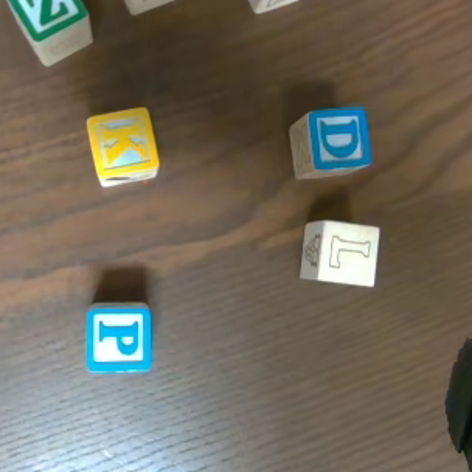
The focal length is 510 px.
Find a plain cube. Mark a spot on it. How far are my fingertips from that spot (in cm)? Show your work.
Where the fingertips would meet: pixel (185, 426), depth ≈ 9.5 cm
Plain cube: pixel (340, 244), depth ≈ 25.2 cm
Forward = object depth − fingertip depth = 25.2 − 9.5 = 15.7 cm
Right of the fingertips ≈ 7.8 cm
Down from the fingertips ≈ -3.3 cm
Distance = √(forward² + right² + down²) = √(15.7² + 7.8² + (-3.3)²) = 17.8 cm
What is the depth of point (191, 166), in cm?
27.6
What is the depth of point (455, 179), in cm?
29.4
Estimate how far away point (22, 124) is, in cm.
26.6
